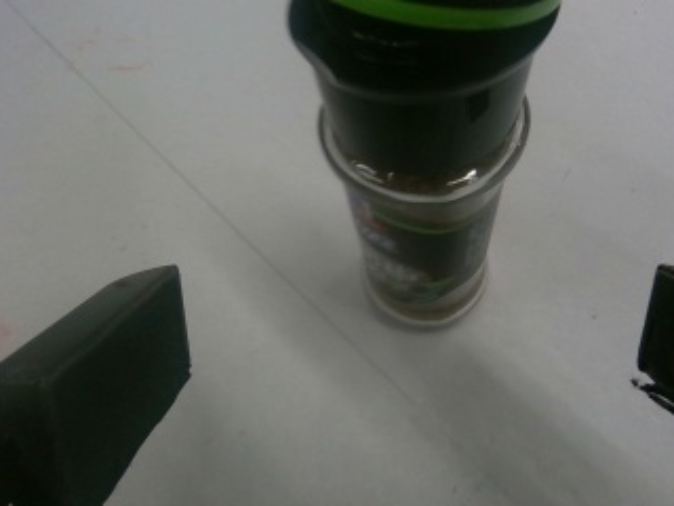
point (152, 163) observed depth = 0.20 metres
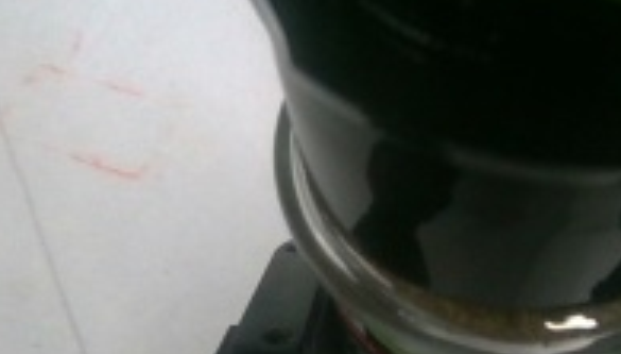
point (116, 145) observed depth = 0.18 metres
